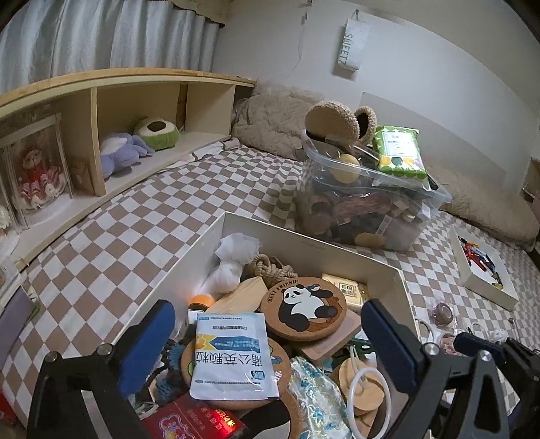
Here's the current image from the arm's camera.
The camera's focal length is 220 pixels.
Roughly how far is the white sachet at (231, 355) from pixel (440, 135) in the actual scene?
~56.1 inches
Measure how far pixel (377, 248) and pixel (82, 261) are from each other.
That's roughly 25.0 inches.
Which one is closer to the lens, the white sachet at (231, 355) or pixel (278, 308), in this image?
It's the white sachet at (231, 355).
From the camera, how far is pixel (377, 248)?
The depth is 20.3 inches.
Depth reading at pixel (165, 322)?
I'd say 3.6 inches.
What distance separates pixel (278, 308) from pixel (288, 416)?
They're about 4.8 inches apart.
